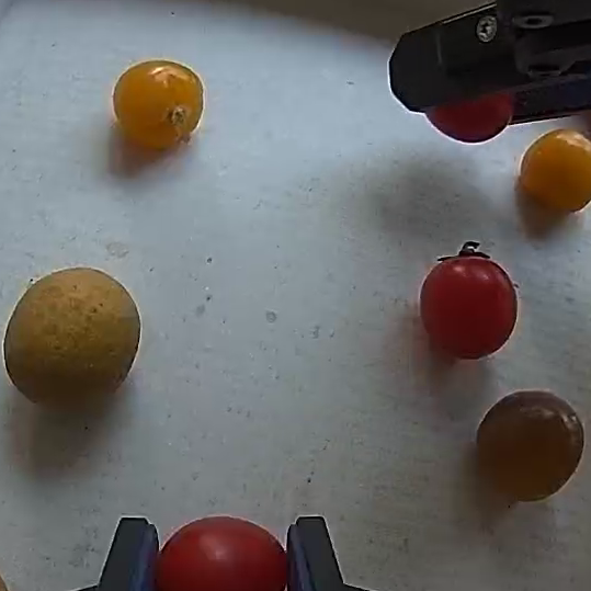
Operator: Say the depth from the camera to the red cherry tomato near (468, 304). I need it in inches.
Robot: It's 5 inches away.
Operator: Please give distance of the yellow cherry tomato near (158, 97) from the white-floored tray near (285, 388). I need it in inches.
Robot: Approximately 3 inches.
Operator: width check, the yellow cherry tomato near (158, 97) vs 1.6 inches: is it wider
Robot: Nope.
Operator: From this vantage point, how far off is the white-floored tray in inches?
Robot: About 6 inches.
